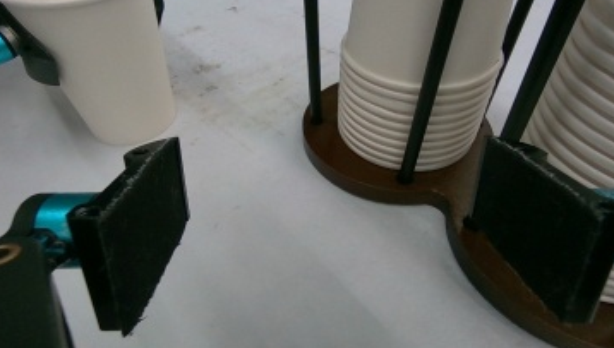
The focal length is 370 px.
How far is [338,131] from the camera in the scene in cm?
21.3

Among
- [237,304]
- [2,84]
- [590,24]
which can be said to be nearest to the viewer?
[590,24]

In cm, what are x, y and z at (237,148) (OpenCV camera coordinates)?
(-4.1, -1.5, 22.1)

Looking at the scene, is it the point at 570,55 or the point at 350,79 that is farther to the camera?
the point at 350,79

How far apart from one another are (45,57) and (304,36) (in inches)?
8.02

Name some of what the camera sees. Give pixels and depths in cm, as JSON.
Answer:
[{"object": "held cup", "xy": [100, 57], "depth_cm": 18.2}]

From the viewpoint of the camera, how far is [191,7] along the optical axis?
37.8 cm

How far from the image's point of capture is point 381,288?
0.16 metres

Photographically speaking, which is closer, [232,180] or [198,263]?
[198,263]

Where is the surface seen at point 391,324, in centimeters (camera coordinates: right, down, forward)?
(3.3, 5.9, 14.6)

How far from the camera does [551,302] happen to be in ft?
0.25

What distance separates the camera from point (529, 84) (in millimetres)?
114

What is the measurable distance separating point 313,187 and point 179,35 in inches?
8.73

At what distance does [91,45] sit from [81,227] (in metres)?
0.14

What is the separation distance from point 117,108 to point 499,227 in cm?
19.8

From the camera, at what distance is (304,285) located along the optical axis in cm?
15.8

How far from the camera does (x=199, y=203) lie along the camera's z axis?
192 mm

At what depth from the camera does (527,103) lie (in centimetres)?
11.8
